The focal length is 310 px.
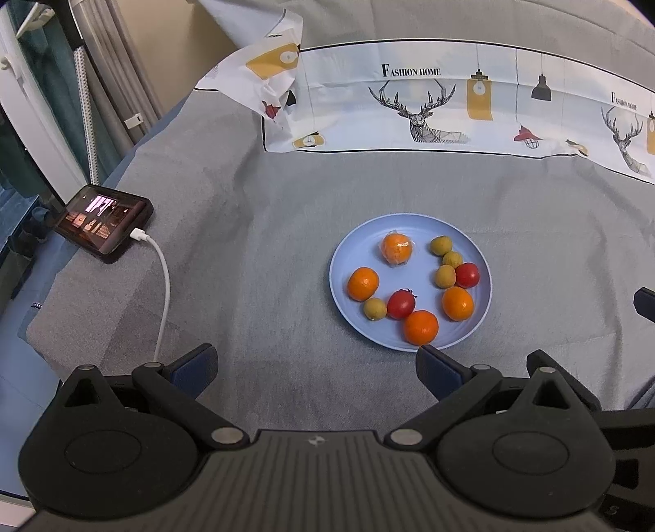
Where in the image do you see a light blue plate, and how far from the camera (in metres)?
[485,266], 0.332 metres

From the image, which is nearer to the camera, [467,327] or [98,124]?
[467,327]

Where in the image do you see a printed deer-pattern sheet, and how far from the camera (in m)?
(450, 106), 0.553 m

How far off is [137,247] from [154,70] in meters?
0.857

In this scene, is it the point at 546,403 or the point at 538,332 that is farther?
the point at 538,332

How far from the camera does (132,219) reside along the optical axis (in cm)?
25.0

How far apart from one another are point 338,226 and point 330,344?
0.586 feet

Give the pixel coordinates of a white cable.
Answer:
[167,282]

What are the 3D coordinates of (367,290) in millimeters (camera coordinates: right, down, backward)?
(52, 18, -334)

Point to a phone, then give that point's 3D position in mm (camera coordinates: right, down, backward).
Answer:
(103, 222), at (-222, -53, -253)

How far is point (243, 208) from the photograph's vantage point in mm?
417

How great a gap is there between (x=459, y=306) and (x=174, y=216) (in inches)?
12.62

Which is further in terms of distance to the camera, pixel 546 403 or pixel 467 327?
pixel 467 327

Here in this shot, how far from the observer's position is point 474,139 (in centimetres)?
51.8

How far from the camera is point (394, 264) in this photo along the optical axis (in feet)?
1.228

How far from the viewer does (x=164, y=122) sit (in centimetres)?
40.2

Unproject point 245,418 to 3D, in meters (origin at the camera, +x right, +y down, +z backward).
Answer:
(-0.079, 0.154, -0.293)

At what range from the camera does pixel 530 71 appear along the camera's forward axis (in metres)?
0.434

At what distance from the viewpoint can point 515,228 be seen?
0.384m

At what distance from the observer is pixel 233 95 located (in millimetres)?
441

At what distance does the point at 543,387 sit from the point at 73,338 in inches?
12.18
